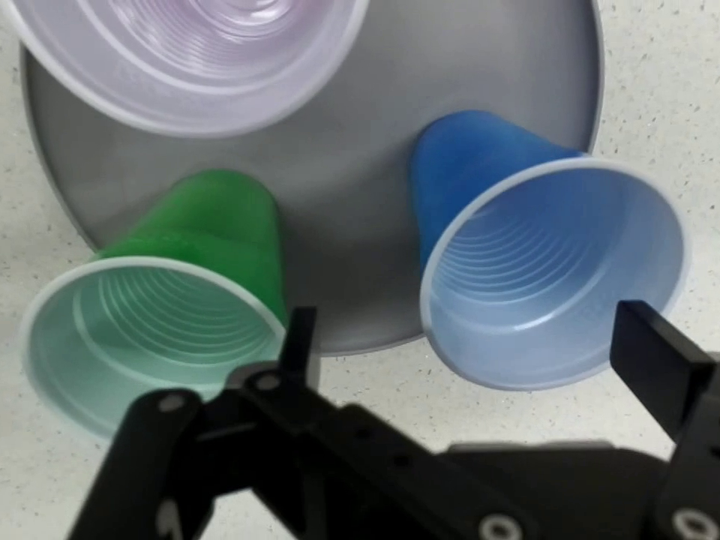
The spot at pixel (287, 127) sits 27 centimeters from the camera.
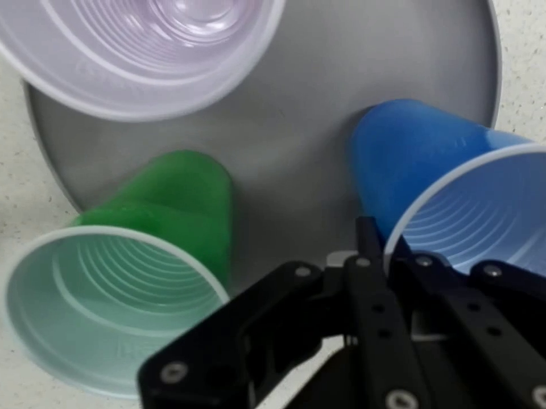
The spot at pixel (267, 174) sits 27 centimeters from the camera.
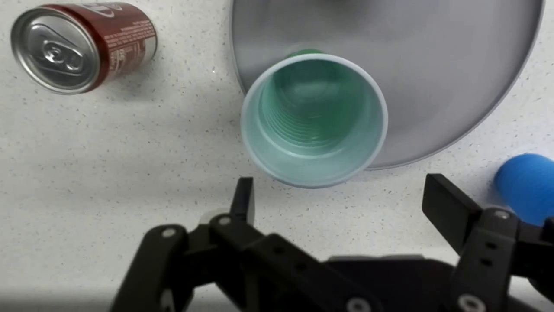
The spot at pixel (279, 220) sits 38 centimeters from the camera.
